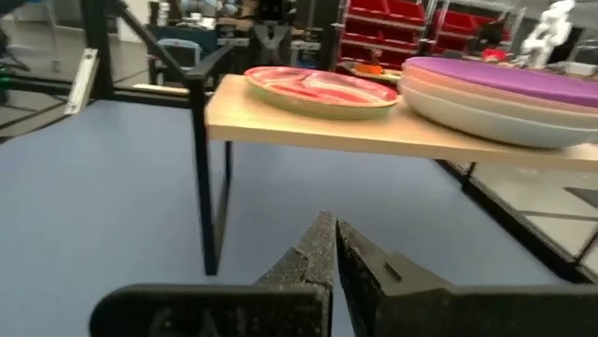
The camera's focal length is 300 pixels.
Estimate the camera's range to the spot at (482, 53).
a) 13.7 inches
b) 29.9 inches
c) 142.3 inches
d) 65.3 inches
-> c
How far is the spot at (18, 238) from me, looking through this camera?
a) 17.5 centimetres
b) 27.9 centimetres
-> b
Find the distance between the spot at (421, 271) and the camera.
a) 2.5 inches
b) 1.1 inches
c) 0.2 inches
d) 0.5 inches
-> a
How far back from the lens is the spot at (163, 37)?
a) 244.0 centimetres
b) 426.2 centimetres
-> a
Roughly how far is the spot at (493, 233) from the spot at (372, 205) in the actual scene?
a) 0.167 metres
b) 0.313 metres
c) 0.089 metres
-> a
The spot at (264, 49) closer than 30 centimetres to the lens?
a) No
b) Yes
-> a
